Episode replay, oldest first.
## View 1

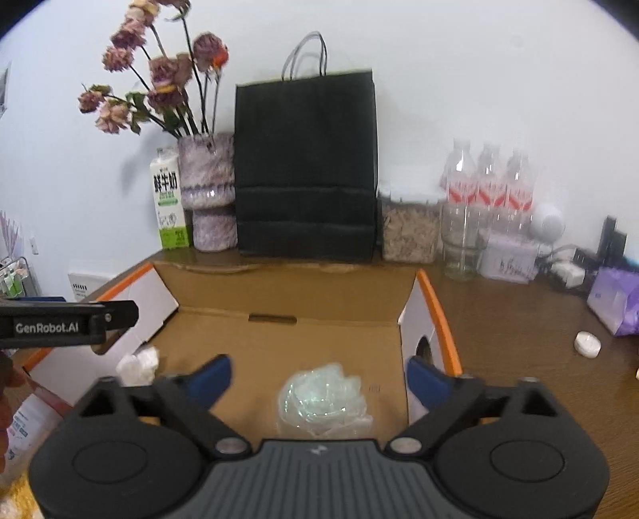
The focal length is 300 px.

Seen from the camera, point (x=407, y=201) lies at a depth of 0.461 meters.
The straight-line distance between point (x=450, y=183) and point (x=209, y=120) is 0.490 meters.
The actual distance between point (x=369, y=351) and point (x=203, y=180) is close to 0.448 meters.
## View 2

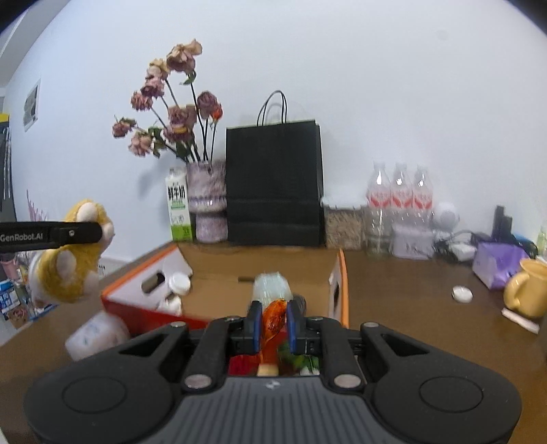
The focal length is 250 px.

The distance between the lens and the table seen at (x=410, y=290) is 0.428 meters.
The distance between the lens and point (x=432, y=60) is 0.489 meters.
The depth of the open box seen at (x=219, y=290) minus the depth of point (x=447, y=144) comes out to -0.093 meters.
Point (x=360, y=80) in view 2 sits 0.588 meters from the camera.
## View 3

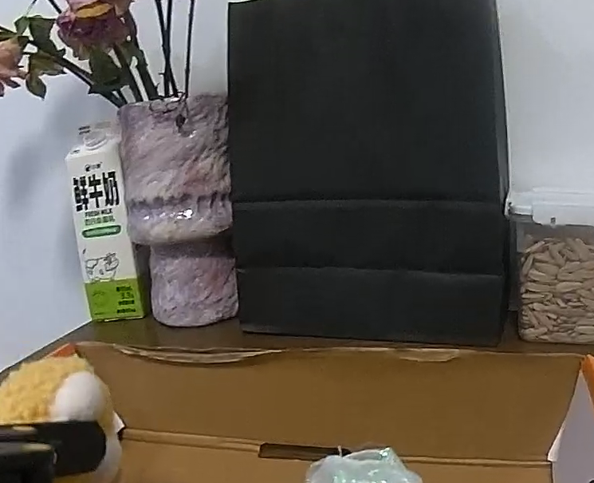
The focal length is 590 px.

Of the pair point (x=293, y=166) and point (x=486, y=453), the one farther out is point (x=293, y=166).
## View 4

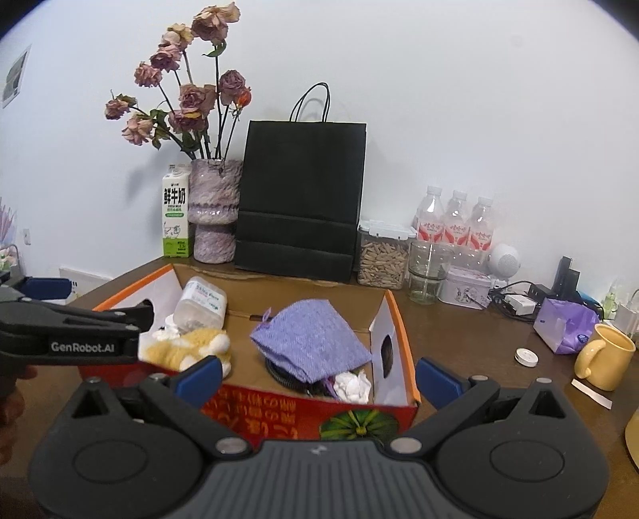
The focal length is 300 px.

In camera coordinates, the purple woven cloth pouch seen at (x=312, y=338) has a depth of 0.303 meters.
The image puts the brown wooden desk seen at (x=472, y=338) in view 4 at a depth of 0.448 meters.
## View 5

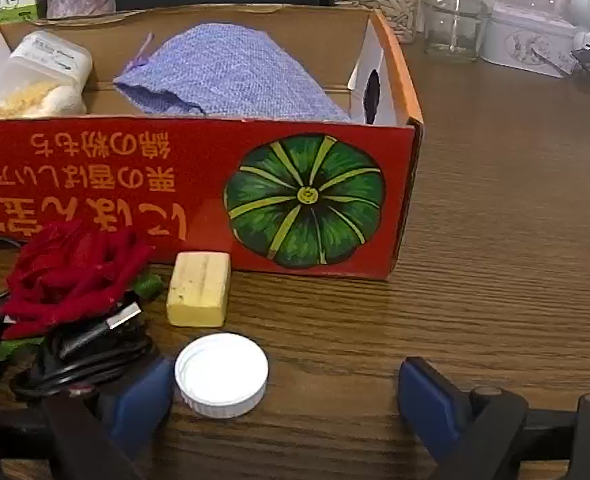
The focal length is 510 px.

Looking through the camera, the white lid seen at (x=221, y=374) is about 0.163 meters away.
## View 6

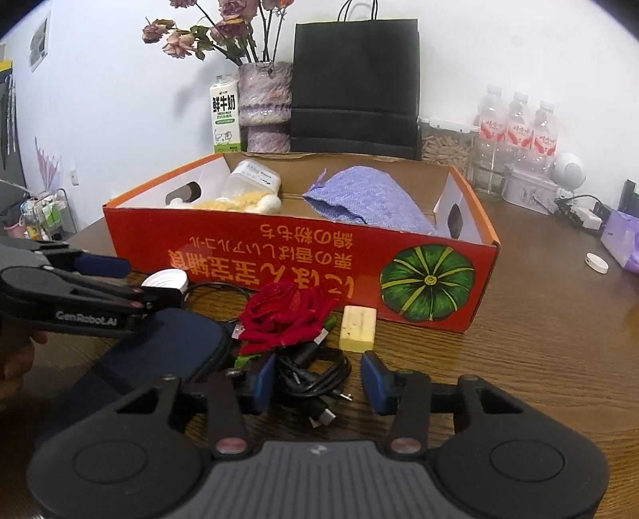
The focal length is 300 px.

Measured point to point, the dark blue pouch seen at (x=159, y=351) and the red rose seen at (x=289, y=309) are 0.081 meters apart.
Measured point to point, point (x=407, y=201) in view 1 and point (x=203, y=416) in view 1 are 0.465 meters apart.
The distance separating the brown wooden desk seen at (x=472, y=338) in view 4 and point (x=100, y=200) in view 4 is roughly 1.176 meters.
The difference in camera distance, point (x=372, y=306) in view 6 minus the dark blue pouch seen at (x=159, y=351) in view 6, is 0.055 meters.
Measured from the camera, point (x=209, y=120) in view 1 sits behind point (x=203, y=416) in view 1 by 0.441 meters.
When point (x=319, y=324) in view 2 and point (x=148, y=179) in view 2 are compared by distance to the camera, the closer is point (x=319, y=324) in view 2.
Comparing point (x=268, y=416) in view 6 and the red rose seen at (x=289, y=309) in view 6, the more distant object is the red rose seen at (x=289, y=309) in view 6.
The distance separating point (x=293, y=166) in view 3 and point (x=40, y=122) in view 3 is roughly 0.484 meters.
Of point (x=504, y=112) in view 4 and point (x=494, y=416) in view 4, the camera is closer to point (x=494, y=416) in view 4.
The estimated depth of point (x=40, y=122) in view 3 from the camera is 0.831 meters.
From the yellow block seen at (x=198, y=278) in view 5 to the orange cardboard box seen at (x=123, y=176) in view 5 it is 0.050 meters.
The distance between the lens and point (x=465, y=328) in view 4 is 0.480 meters.
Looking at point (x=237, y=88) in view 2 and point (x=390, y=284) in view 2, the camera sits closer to point (x=390, y=284) in view 2.
